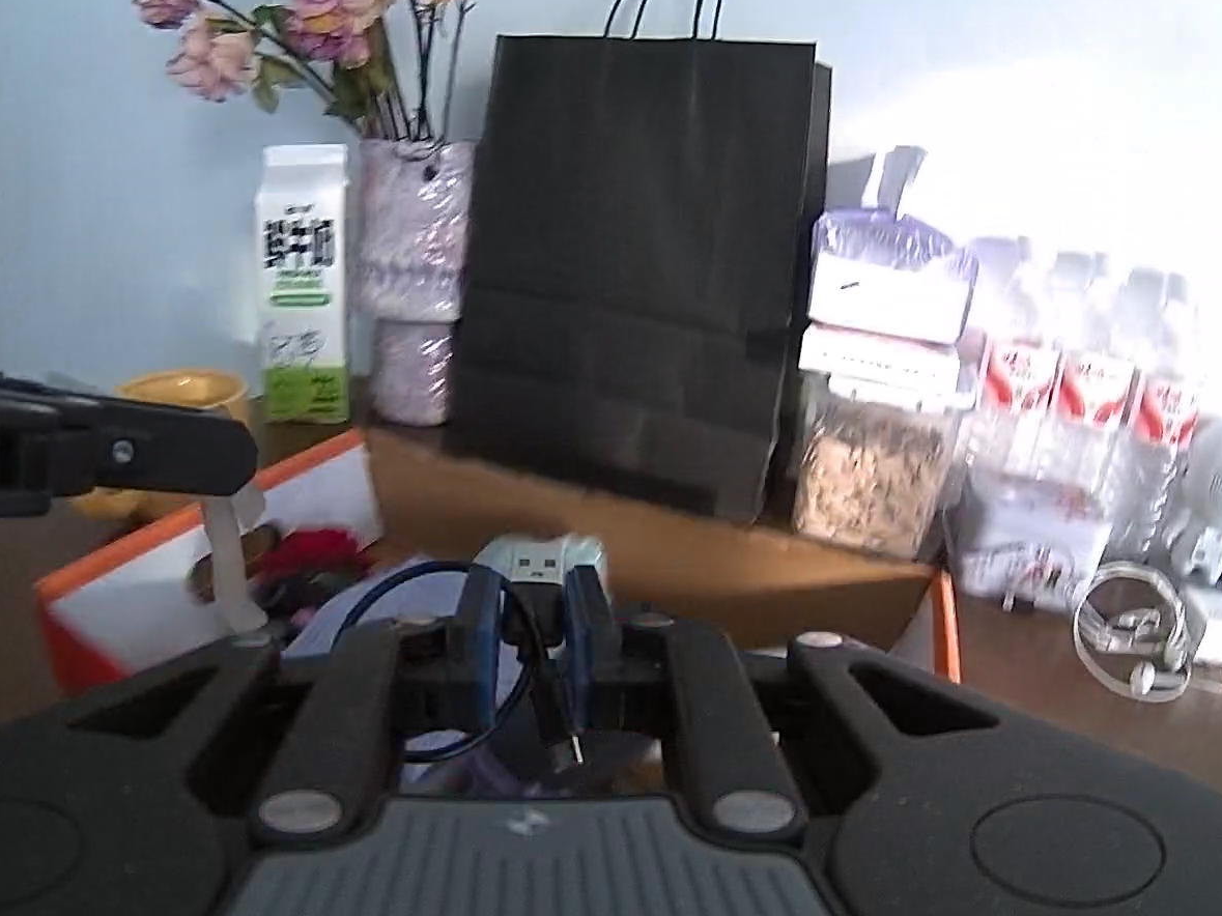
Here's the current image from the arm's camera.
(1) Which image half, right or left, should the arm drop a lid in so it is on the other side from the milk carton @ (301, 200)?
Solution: right
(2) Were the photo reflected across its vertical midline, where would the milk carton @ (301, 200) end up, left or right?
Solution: right
